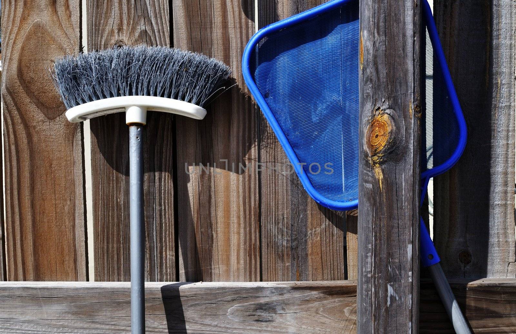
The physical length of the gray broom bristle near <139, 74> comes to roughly 0.298 m.
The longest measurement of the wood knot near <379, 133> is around 0.072 m.
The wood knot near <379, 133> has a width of 0.036 m.
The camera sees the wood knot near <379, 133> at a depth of 0.723 m.
